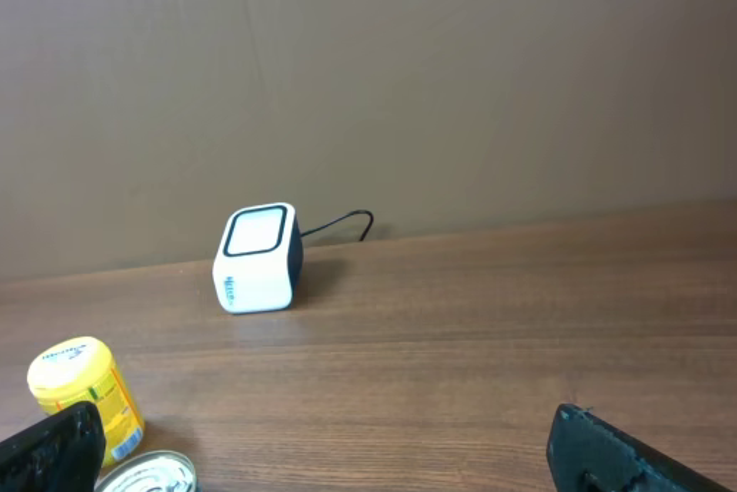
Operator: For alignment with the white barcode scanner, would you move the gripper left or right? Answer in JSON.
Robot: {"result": "left"}
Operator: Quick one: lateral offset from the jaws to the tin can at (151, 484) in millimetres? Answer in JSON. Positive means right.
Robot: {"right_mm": -113}
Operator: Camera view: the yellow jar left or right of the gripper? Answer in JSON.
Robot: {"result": "left"}
